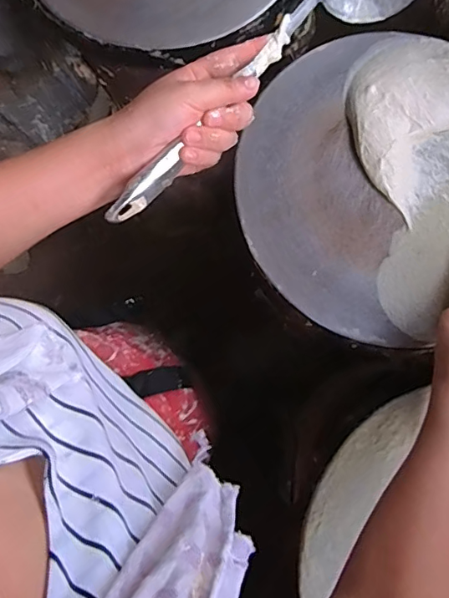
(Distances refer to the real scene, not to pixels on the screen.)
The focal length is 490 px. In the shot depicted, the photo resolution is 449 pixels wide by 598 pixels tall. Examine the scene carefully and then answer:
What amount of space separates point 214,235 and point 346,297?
0.96m

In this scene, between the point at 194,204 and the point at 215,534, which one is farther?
the point at 194,204

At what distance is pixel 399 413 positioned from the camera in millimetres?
508

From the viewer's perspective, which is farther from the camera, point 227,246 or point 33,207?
point 227,246

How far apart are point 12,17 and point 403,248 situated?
70.4 centimetres

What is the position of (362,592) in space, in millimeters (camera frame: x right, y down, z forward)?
(97, 201, 363)

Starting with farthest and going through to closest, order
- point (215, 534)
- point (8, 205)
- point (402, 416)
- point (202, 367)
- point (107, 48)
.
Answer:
1. point (202, 367)
2. point (107, 48)
3. point (402, 416)
4. point (8, 205)
5. point (215, 534)

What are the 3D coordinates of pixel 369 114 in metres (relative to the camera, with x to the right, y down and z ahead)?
(0.163, -0.208, 0.514)

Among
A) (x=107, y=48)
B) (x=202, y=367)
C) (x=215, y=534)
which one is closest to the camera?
(x=215, y=534)

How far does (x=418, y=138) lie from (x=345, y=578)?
16.75 inches

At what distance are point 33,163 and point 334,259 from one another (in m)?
0.31

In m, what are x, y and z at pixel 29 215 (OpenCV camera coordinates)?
(-0.140, -0.062, 0.365)

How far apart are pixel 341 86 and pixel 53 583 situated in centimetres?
52.0

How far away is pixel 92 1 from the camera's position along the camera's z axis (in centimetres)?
58.3

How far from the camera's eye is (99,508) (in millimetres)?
274

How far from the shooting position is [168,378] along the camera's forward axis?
0.58 metres

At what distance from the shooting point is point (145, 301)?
149.2 centimetres

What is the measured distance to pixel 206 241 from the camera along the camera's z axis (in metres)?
1.46

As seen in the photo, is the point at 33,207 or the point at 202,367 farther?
the point at 202,367

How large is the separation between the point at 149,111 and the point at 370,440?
15.01 inches

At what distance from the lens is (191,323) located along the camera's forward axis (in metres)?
1.48

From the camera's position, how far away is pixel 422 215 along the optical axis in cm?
51.6

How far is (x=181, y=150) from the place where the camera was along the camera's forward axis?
13.71 inches
